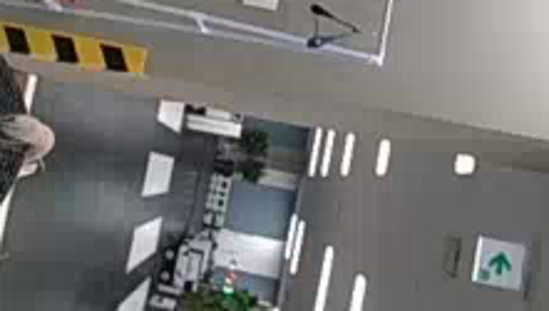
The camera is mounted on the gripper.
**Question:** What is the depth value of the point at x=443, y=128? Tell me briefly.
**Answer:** Approximately 6.7 feet.

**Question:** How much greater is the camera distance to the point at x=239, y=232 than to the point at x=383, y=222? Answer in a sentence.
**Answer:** The point at x=239, y=232 is farther by 27.9 feet.

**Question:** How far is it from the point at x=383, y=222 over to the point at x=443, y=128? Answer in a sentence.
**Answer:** My estimate is 12.7 feet.

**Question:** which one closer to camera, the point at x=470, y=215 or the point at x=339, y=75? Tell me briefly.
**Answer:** Looks like the point at x=339, y=75.

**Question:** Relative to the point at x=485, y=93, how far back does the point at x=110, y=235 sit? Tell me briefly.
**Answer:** Something like 10.8 feet.

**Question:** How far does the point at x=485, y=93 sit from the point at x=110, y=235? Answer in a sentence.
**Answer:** It's about 13.6 feet.

